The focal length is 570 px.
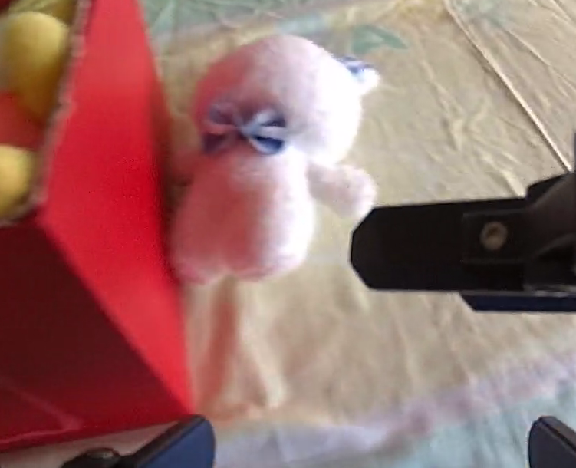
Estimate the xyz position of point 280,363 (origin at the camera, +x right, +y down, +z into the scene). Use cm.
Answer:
(-0.4, 5.3, 23.1)

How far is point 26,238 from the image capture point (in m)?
0.13

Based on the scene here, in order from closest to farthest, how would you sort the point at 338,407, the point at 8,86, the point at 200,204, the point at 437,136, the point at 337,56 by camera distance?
1. the point at 8,86
2. the point at 338,407
3. the point at 200,204
4. the point at 437,136
5. the point at 337,56

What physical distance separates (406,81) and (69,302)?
24.9cm

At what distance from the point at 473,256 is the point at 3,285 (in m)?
0.12

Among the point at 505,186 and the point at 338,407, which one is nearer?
the point at 338,407

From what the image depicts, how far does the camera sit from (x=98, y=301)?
15.1cm

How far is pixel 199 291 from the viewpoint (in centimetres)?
25.8

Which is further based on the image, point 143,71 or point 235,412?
point 143,71

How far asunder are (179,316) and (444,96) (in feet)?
0.64

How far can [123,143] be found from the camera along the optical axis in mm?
208

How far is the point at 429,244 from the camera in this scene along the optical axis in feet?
0.35

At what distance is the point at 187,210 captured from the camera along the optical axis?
0.25 meters

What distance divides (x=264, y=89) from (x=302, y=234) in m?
0.07

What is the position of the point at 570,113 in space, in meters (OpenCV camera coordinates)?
(0.162, -0.074, 0.300)

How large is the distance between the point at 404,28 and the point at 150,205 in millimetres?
226

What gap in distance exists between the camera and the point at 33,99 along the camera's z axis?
177 millimetres

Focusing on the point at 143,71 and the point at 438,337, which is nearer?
the point at 438,337

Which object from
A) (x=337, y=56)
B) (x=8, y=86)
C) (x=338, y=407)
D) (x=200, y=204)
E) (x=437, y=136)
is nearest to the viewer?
(x=8, y=86)

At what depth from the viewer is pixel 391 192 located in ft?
0.91

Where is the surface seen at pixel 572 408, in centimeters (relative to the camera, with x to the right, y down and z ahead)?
(11.1, 6.8, 19.7)

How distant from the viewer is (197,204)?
247mm

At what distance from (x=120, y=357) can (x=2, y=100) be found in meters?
0.10
